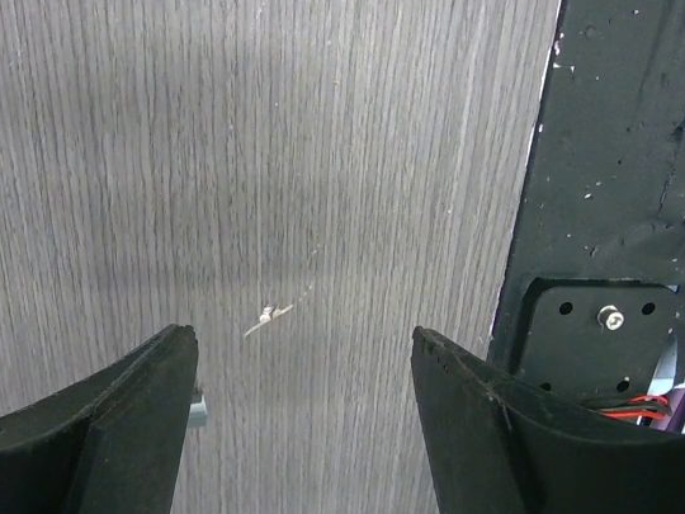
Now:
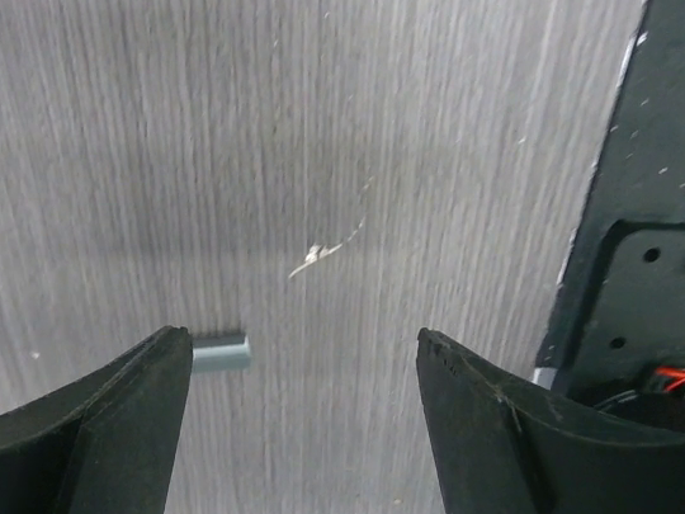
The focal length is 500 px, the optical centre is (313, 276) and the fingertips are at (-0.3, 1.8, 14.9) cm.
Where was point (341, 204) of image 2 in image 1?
[292, 268]
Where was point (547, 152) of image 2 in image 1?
[471, 221]
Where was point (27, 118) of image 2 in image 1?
out of view
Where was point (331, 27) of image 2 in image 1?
[281, 114]
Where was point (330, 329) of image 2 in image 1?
[284, 385]
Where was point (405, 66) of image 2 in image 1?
[346, 148]
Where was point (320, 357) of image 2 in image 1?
[274, 412]
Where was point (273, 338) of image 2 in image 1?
[229, 395]
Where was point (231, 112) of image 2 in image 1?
[190, 186]
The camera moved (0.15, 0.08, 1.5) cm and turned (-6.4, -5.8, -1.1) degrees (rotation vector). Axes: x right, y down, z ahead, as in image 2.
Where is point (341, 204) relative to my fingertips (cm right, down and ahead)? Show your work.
Same point in image 1: (292, 268)
Lens distortion: small
With the camera's turn undone = (292, 268) rotated by (6.4, 5.8, 1.1) degrees = (343, 212)
Parallax in y = 212 - 204 = 8 px, too small to triangulate
Depth ≈ 18.3 cm
Right of the camera = (x - centre x) × depth / focal length = (341 - 313) × 18.3 / 500 = 1.0 cm
Down from the camera = (y - centre y) × depth / focal length = (204 - 276) × 18.3 / 500 = -2.6 cm
Offset = (right, down, depth) - fingertips = (1.0, -2.6, 18.3) - (-0.3, 1.8, 14.9) = (1.3, -4.4, 3.4) cm
If I closed now, would that point be between the fingertips? no
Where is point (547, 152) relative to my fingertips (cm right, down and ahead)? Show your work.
Same point in image 1: (471, 221)
Lens distortion: small, but the shift is too small to rely on once the turn is undone
Depth ≈ 17.7 cm
Right of the camera = (x - centre x) × depth / focal length = (547 - 313) × 17.7 / 500 = 8.3 cm
Down from the camera = (y - centre y) × depth / focal length = (152 - 276) × 17.7 / 500 = -4.4 cm
Offset = (right, down, depth) - fingertips = (8.3, -4.4, 17.7) - (-0.3, 1.8, 14.9) = (8.6, -6.2, 2.8) cm
If I closed now, would that point be between the fingertips? no
